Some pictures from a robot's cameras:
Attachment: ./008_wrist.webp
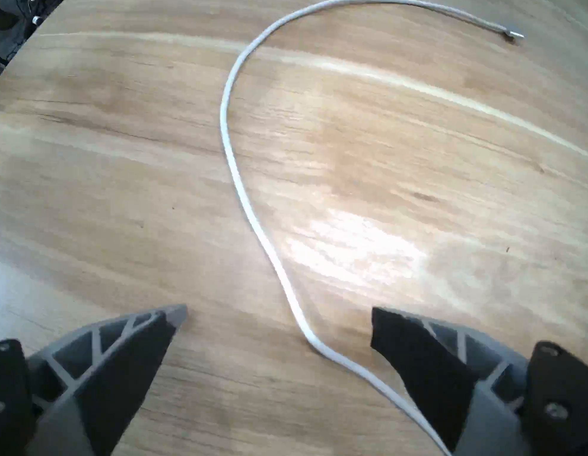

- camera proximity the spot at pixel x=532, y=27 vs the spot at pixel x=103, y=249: The spot at pixel x=103, y=249
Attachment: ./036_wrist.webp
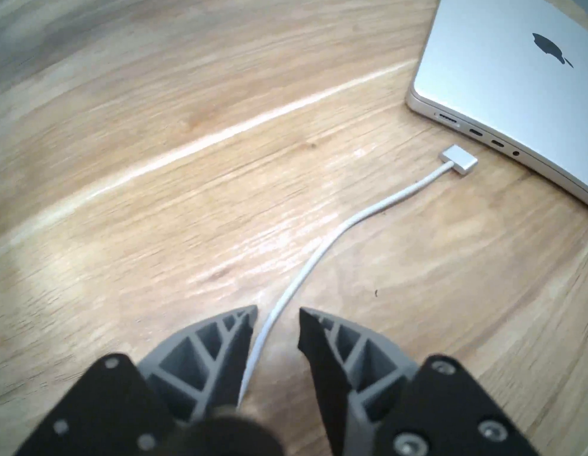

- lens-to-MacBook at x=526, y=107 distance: 16.8cm
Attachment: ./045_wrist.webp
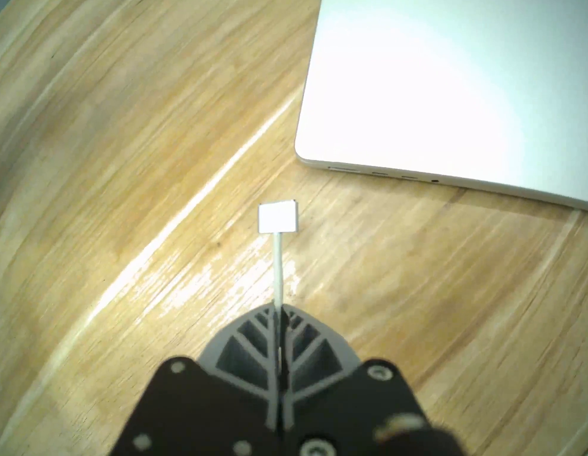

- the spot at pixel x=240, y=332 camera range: 9.6cm
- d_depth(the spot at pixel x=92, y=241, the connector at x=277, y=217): 6.0cm
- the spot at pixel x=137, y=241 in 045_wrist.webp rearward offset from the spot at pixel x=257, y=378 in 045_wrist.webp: 9.4cm
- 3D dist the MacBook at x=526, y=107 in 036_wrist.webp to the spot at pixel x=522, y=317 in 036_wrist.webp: 13.3cm
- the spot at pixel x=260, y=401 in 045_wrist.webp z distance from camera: 6.6cm
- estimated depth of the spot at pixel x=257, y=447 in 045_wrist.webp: 5.0cm
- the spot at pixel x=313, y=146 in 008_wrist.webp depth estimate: 15.4cm
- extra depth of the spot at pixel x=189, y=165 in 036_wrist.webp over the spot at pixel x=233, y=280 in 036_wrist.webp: 2.2cm
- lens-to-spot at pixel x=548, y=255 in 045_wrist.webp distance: 13.9cm
